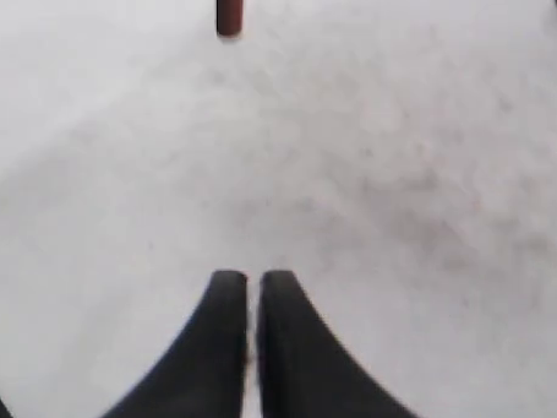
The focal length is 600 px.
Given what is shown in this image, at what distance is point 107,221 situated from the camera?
0.385m

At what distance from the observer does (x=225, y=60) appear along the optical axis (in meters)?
0.435

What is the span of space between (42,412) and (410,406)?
0.637 ft

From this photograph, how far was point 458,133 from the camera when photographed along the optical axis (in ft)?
1.218

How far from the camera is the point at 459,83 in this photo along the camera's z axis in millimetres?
389

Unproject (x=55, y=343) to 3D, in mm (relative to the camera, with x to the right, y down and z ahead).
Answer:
(-128, 77, 351)

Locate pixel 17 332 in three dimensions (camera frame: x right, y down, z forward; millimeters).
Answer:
(-154, 72, 359)

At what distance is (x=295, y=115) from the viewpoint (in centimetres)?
39.9

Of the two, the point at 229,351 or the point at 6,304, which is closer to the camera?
the point at 229,351

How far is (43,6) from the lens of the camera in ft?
1.656

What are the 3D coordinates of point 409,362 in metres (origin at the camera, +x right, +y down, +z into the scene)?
(0.065, 0.076, 0.314)

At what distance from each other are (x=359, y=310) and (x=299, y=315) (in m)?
0.237

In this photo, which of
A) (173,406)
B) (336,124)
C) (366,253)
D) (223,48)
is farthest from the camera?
(223,48)

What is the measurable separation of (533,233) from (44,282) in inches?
11.22

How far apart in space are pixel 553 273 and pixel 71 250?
278 mm

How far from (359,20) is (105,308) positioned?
10.40 inches

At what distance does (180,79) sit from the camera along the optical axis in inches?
17.10

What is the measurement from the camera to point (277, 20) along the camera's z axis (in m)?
0.447

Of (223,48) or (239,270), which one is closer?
(239,270)

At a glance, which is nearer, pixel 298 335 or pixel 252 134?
pixel 298 335

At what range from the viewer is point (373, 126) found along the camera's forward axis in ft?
1.260

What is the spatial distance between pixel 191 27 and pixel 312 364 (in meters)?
0.414

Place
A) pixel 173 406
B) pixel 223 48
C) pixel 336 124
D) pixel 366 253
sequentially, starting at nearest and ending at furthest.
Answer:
pixel 173 406
pixel 366 253
pixel 336 124
pixel 223 48
